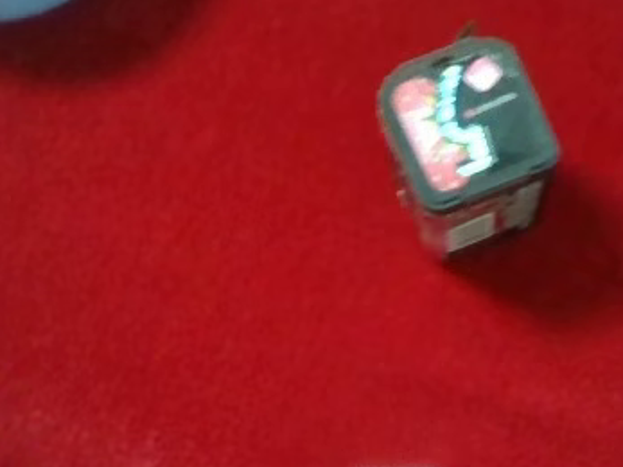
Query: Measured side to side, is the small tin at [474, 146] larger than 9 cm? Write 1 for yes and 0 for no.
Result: 0
